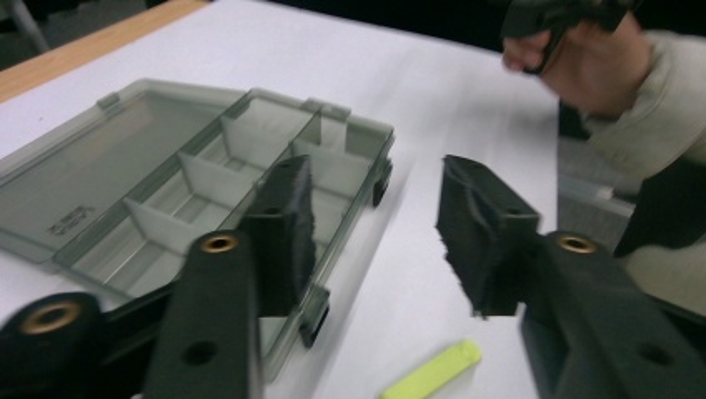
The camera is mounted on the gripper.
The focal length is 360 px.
The box at (207, 167) and the stick at (433, 369) are 192 millimetres apart.
A string stretched from point (167, 298) to point (353, 364) would measure 152 millimetres.
The estimated depth of the stick at (433, 369) from the camera is 195 millimetres.
From the lens, the box at (207, 167) is about 249 millimetres away.
Measured from the camera, point (167, 298) is 74 millimetres away.
The camera is separated from point (548, 132) by 380 millimetres.
